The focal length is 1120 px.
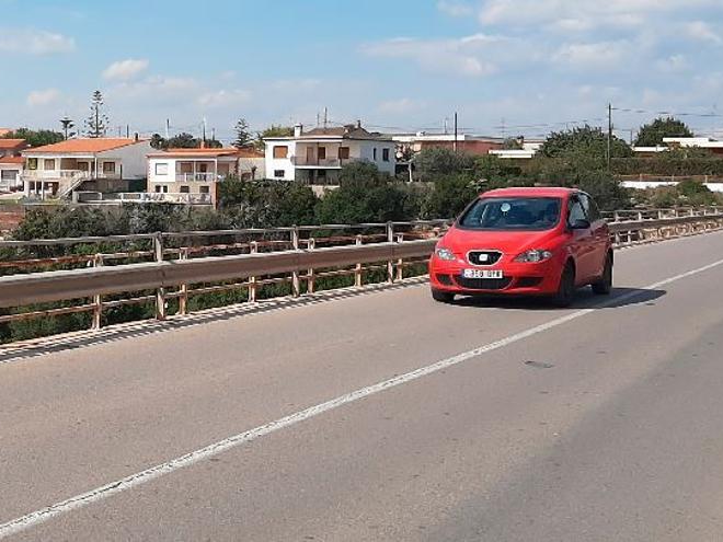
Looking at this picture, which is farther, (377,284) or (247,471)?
(377,284)

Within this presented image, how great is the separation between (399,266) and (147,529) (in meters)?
15.3

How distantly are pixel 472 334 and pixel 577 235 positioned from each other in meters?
3.93

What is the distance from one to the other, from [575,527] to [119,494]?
7.87 ft

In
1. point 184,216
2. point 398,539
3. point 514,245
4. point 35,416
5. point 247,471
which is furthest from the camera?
point 184,216

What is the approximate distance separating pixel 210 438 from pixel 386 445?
45.2 inches

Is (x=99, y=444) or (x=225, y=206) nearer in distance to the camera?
(x=99, y=444)

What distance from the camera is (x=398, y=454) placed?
6974 mm

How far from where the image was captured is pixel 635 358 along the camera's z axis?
11112 mm

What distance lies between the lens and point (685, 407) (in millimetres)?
8708

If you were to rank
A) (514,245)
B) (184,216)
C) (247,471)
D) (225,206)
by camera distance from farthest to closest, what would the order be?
(225,206) > (184,216) > (514,245) > (247,471)

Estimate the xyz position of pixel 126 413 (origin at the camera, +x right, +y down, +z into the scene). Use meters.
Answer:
(-1.70, 1.03, 8.15)

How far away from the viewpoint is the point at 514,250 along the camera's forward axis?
14911 mm

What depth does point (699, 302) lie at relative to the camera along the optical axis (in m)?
16.7

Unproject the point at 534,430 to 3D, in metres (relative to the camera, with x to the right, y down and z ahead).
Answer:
(1.20, 1.11, 7.76)

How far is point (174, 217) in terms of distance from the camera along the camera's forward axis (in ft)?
176

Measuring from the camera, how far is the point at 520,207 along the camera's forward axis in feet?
53.2

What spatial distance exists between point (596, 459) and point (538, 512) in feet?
4.29

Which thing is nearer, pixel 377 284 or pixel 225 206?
pixel 377 284

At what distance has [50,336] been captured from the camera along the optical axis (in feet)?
40.7

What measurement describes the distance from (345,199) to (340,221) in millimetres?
6134

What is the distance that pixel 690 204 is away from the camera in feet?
231

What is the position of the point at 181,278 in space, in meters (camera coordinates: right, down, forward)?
(-2.25, 0.10, 14.04)
